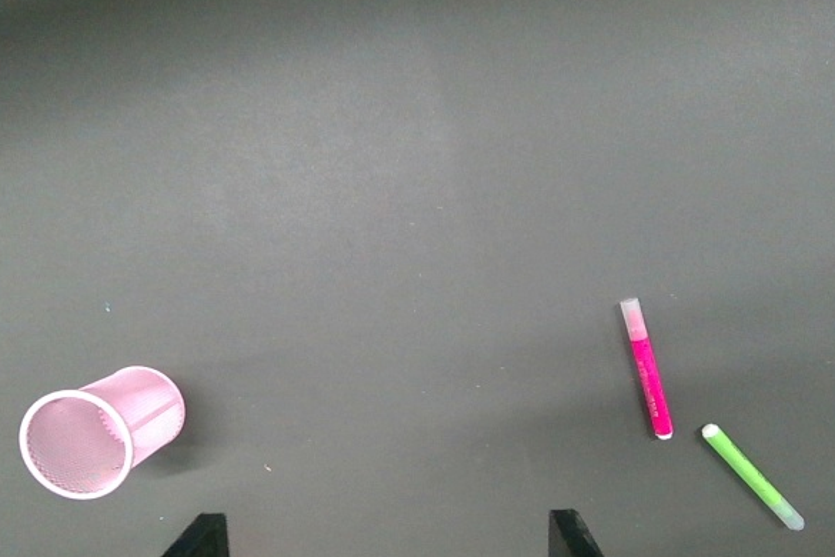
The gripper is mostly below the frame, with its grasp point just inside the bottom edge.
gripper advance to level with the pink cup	12.5 inches
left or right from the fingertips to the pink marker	Right
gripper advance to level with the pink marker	12.9 inches
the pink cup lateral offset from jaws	Left: 11.5 inches
